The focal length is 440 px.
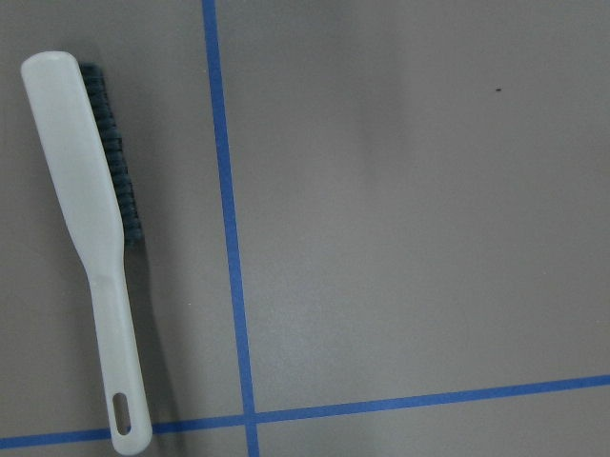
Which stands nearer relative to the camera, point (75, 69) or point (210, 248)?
point (75, 69)

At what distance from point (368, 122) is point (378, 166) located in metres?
0.04

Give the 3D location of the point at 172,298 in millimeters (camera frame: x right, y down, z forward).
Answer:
(-113, 60, 372)

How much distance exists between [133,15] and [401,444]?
428 mm

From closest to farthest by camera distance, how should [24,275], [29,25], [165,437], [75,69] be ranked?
1. [75,69]
2. [29,25]
3. [24,275]
4. [165,437]

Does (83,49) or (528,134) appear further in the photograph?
(528,134)

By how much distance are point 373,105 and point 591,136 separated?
0.19 meters

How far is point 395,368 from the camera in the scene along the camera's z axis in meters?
0.39

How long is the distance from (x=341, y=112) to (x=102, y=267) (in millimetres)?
217

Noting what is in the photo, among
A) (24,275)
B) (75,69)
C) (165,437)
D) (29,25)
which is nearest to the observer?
(75,69)

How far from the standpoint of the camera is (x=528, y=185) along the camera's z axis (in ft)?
1.24

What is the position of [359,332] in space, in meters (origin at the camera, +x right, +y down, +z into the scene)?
(0.047, 0.092, 0.385)

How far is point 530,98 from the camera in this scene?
36.7cm

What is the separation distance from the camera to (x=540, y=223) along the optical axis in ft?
1.25

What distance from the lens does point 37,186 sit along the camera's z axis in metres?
0.35

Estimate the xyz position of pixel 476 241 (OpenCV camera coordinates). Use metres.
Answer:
(0.146, 0.012, 0.380)

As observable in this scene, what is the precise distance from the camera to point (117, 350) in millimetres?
306

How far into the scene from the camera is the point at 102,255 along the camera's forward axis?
31.1 centimetres

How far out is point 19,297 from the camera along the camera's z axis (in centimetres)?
36.5

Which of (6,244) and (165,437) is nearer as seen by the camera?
(6,244)

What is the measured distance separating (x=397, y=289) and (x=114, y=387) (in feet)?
0.76

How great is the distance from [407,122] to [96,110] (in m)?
0.25

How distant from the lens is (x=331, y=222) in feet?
1.22
